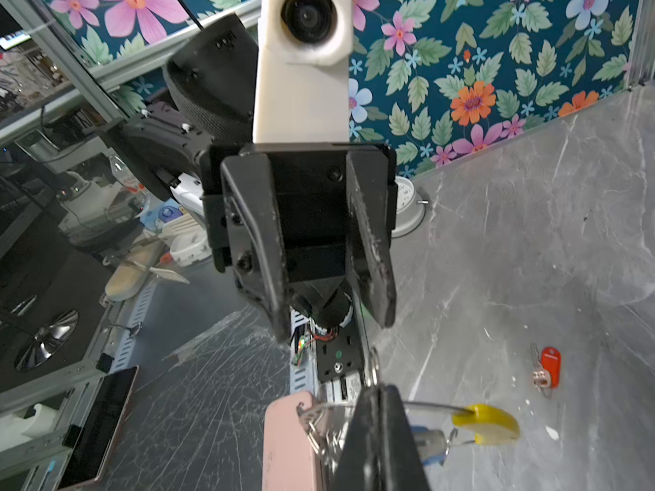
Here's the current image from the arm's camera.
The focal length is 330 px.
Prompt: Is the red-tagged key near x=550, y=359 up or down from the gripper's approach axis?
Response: For pointing at the red-tagged key near x=550, y=359, the required vertical shift in the gripper's frame is down.

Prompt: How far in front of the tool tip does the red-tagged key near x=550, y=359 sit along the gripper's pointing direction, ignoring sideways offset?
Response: Along where the gripper points, the separation between its tips and the red-tagged key near x=550, y=359 is 0.230 metres.

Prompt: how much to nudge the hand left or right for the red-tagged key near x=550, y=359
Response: Laterally, the red-tagged key near x=550, y=359 lies away from the gripper tips by 0.218 metres to the right.

